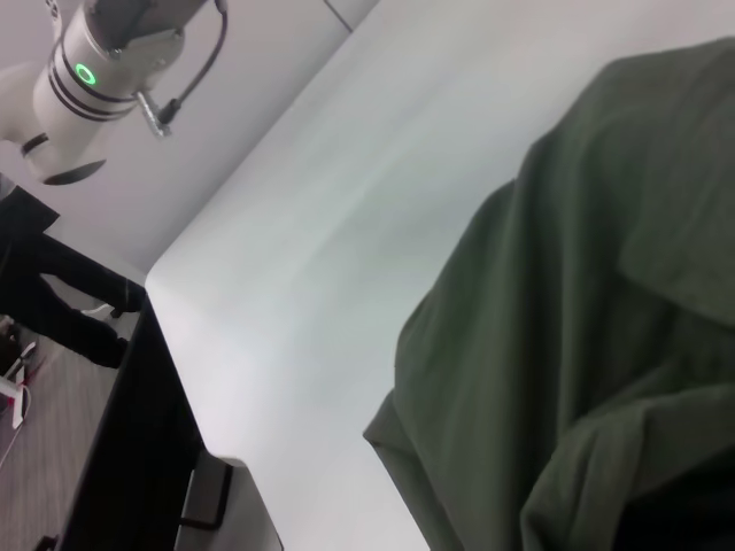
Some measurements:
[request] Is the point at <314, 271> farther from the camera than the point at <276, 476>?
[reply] Yes
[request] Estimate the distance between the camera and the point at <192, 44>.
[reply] About 820 mm
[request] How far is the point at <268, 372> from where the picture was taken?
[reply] About 520 mm
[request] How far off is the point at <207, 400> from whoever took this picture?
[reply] About 565 mm
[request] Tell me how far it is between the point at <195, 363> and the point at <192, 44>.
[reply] About 407 mm
